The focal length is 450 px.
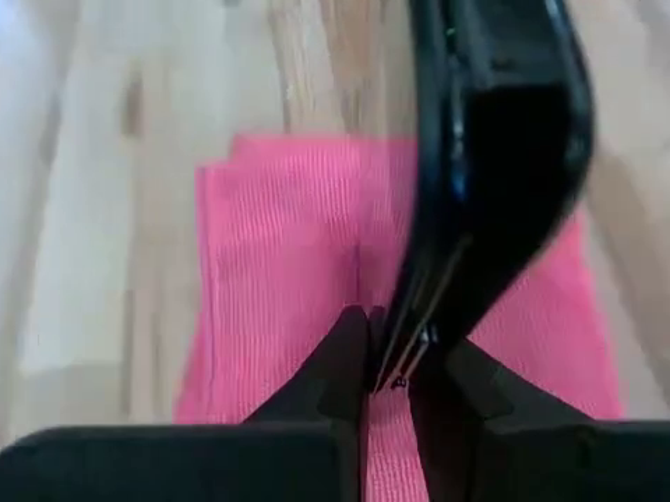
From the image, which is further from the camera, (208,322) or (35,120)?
(35,120)

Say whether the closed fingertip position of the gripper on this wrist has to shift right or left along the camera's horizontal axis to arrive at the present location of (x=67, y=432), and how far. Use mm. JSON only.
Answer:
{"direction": "left", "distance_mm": 34}

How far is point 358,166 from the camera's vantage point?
0.193 m

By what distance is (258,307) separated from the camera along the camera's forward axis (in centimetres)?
17.3

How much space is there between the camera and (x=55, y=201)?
0.696ft

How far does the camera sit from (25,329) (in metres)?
0.186

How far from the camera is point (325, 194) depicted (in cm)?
19.0

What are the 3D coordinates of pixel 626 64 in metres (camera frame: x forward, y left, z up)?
(0.214, -0.142, 0.091)

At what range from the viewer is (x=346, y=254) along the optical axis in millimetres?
178

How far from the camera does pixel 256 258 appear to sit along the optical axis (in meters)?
0.180

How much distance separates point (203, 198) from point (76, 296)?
0.216 ft

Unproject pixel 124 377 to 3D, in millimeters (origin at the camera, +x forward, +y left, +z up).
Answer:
(174, 80, -48)

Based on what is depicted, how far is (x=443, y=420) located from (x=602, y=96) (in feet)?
0.662

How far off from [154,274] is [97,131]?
0.290 feet

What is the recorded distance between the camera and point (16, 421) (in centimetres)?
17.1

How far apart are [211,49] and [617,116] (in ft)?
0.675

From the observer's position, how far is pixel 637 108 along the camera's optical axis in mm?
204

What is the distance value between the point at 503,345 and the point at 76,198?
0.640 ft

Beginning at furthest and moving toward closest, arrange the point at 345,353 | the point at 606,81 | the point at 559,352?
the point at 606,81, the point at 559,352, the point at 345,353

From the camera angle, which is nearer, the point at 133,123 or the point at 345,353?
the point at 345,353

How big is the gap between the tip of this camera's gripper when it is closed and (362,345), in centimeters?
2.9

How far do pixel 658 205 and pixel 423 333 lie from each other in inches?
6.59

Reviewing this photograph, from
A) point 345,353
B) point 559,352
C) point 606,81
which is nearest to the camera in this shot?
point 345,353

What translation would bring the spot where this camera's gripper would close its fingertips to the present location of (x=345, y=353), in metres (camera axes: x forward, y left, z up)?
(-0.032, 0.012, 0.002)

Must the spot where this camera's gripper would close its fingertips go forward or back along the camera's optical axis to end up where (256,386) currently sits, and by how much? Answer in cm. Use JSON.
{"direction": "forward", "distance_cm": 5.2}

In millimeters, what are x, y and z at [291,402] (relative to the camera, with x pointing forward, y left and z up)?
(61, 6, -21)
